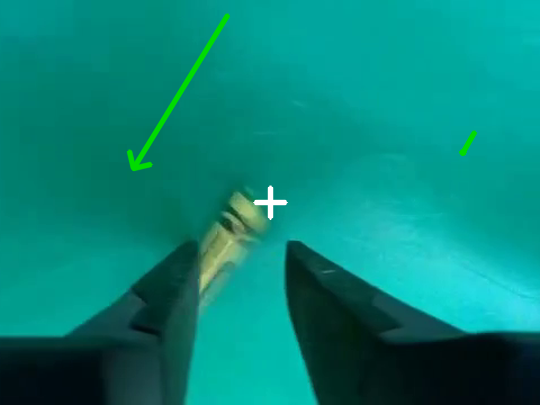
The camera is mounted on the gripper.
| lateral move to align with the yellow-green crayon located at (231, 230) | 0.006 m left |
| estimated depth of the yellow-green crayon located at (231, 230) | 0.117 m |
